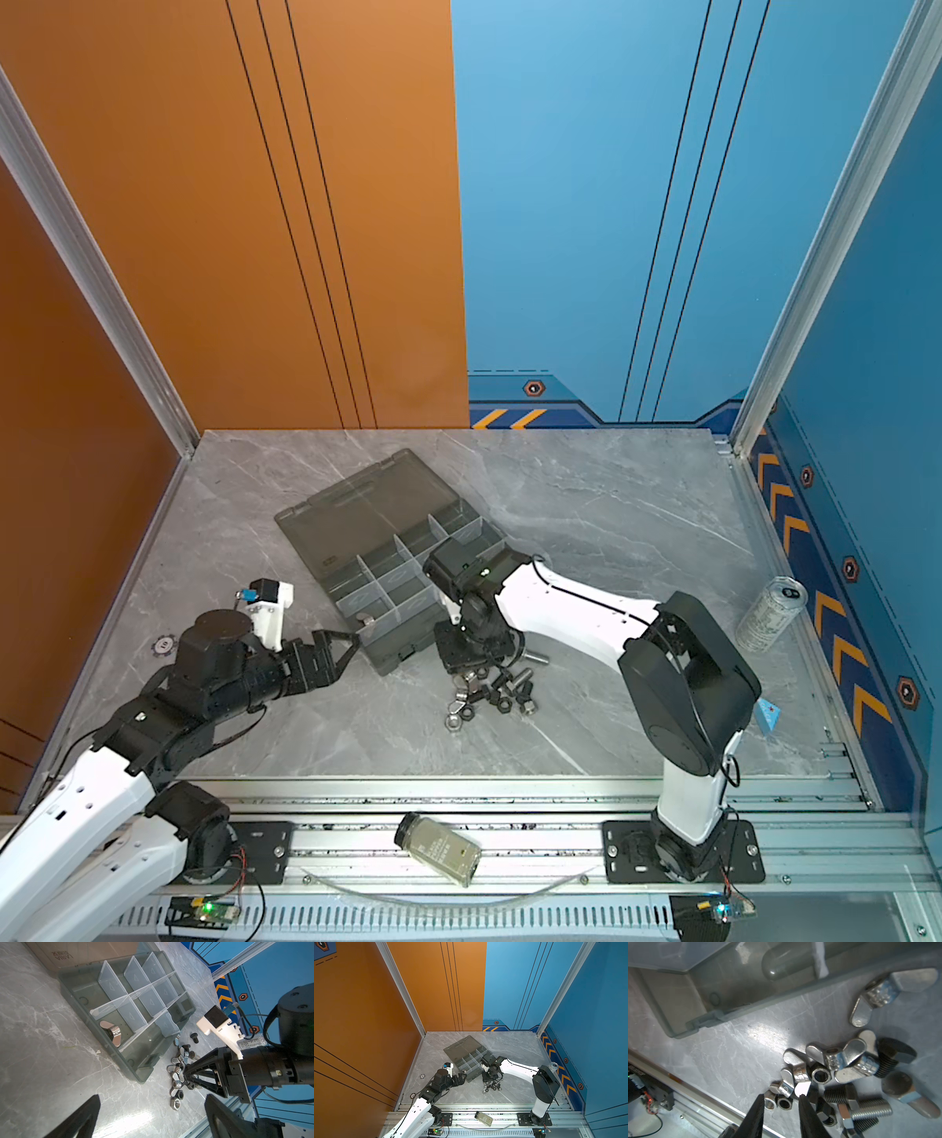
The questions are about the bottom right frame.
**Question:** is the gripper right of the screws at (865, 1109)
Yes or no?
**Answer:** no

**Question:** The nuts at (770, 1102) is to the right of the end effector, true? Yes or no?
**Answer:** no

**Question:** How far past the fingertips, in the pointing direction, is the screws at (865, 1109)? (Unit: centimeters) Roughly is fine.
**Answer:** 1

